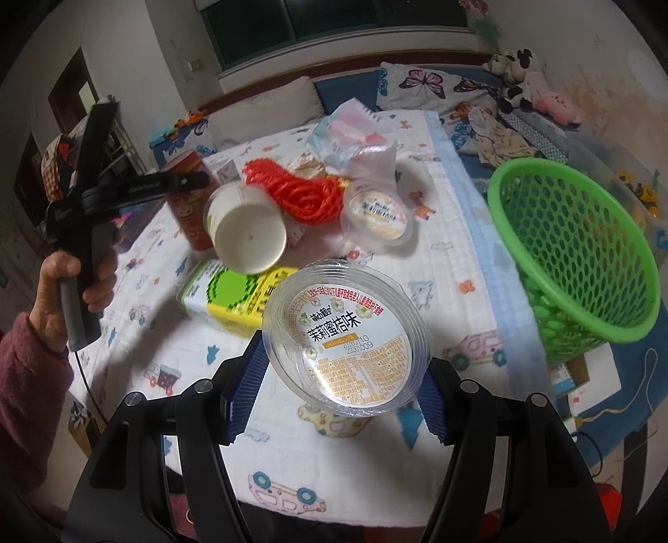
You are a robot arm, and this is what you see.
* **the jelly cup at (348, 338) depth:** 92 mm
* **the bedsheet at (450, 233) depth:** 229 mm
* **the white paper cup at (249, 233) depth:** 178 mm
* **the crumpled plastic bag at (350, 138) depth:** 245 mm
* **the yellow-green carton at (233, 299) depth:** 178 mm
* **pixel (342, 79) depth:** 1033 mm
